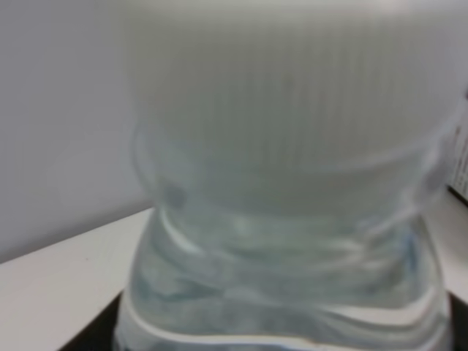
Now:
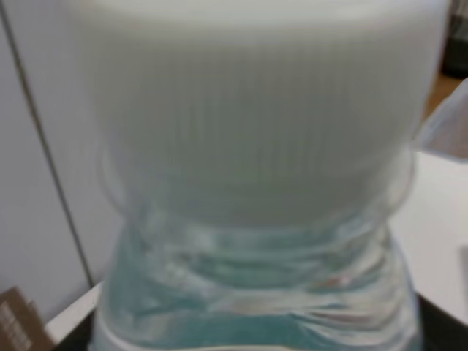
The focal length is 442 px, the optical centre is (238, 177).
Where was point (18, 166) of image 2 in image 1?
out of view
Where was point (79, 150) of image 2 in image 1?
out of view
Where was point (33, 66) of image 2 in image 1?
out of view
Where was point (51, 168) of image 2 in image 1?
out of view
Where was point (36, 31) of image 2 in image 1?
out of view
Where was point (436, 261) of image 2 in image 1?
out of view
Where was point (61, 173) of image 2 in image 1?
out of view
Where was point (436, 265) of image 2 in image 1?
out of view
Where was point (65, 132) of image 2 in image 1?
out of view
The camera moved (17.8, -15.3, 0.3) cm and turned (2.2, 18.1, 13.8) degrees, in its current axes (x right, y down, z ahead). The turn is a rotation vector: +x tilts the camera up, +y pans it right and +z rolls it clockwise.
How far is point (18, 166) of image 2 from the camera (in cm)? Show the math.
In image 1: out of view, so can't triangulate
Depth by eye: about 35.3 cm
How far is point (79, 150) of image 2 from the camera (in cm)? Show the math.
In image 1: out of view, so can't triangulate
Depth by eye: about 39.2 cm
